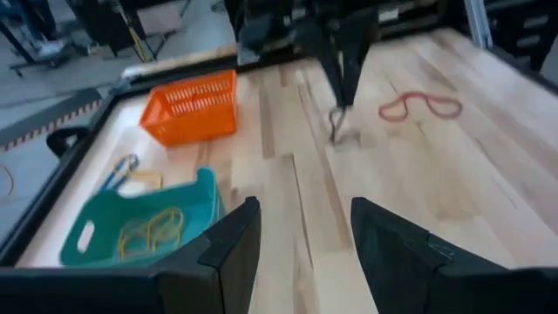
the orange basket at (x=188, y=122) forward offset from the gripper tips along the tool axis = 32.6 cm.
the teal basket at (x=109, y=210) forward offset from the gripper tips along the tool axis = 19.2 cm.
horizontal and vertical gripper correction for the teal basket at (x=109, y=210) = Left 21.3 cm and down 11.3 cm.
side offset from the gripper to the orange basket at (x=188, y=122) = Left 15.3 cm.
